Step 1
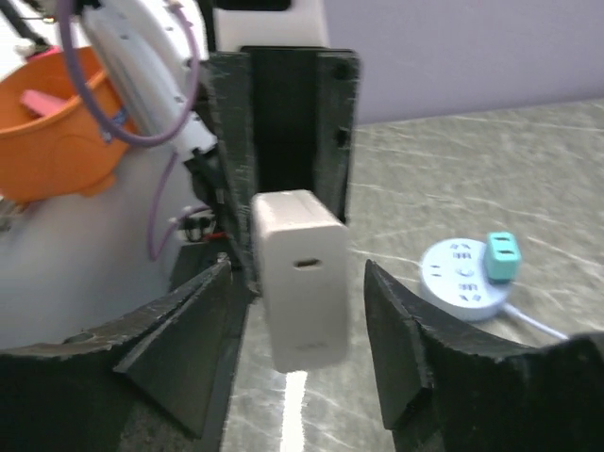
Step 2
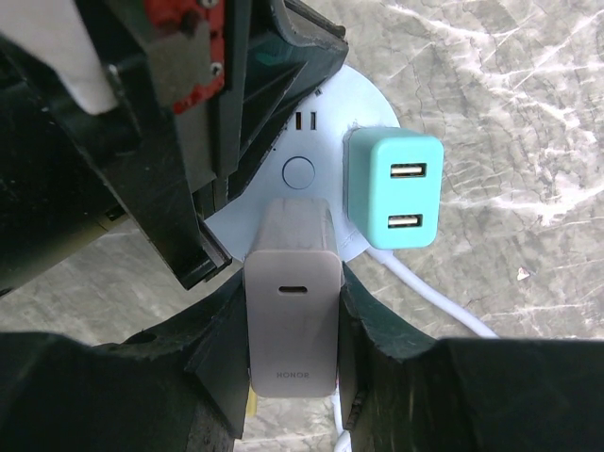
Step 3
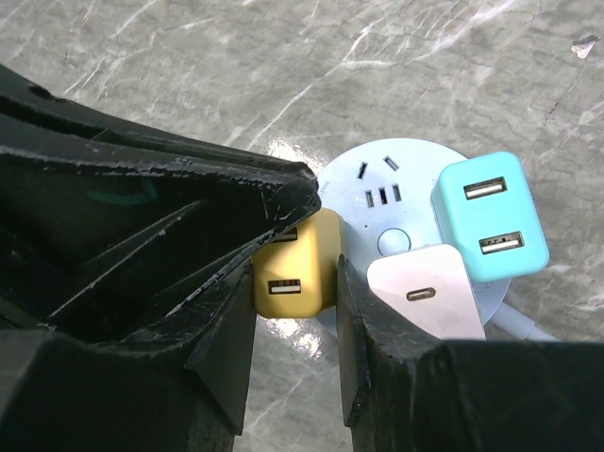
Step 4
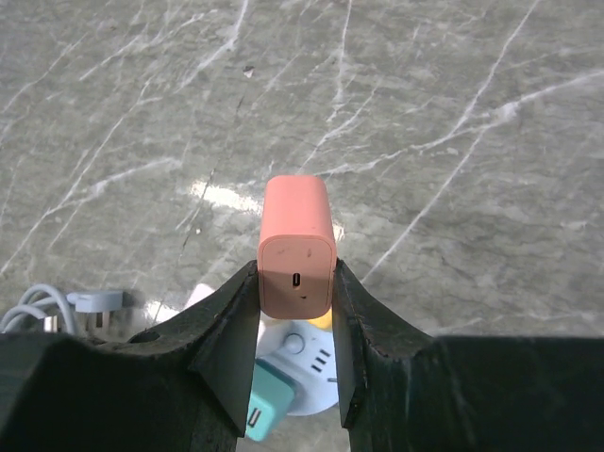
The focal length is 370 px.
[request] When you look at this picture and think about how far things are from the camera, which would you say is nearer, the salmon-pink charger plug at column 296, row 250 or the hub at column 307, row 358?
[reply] Going with the salmon-pink charger plug.
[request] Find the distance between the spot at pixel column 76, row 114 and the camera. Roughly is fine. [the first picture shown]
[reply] 25 inches or so.
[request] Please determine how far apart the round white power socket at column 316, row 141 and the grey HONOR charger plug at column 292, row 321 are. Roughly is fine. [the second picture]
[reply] That's roughly 3 inches.
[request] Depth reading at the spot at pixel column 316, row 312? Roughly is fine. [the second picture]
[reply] Depth: 4 inches.
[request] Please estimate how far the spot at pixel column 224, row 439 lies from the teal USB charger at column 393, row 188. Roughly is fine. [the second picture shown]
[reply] Around 4 inches.
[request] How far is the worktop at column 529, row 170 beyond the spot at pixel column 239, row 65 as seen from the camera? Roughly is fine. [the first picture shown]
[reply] Something like 15 inches.
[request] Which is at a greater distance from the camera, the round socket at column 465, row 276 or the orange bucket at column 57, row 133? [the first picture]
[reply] It's the orange bucket.
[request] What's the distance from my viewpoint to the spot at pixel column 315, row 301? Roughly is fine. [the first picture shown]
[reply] Close to 5 inches.
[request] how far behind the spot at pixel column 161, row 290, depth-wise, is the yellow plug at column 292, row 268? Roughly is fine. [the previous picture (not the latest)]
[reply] Approximately 1 inch.
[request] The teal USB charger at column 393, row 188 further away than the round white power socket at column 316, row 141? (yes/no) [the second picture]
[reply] no
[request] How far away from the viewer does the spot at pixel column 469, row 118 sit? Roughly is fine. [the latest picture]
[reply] The spot at pixel column 469, row 118 sits about 12 inches away.
